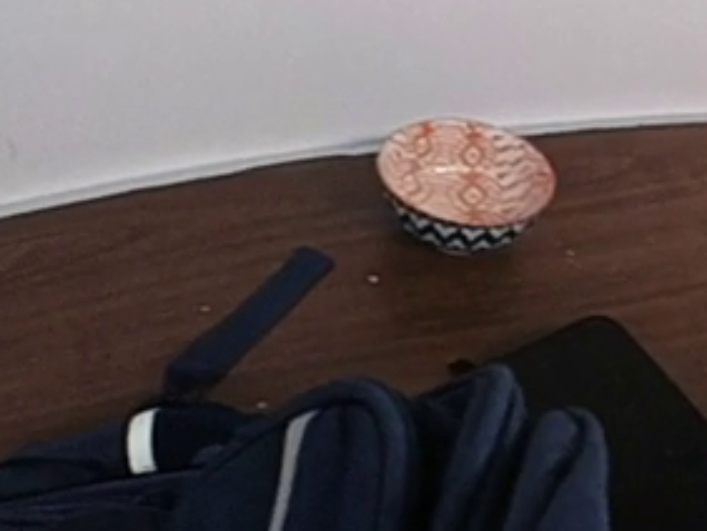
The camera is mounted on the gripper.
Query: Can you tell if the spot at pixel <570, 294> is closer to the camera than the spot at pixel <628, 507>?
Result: no
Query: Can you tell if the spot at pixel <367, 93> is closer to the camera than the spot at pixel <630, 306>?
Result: no
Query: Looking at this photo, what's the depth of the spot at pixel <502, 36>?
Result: 65 centimeters
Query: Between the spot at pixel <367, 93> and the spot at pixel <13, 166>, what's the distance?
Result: 27 centimeters
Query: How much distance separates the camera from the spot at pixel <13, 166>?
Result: 60 centimeters
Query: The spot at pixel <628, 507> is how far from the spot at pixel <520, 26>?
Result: 40 centimeters
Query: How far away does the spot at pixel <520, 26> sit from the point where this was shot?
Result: 65 centimeters
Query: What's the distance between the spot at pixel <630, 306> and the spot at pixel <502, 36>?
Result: 25 centimeters
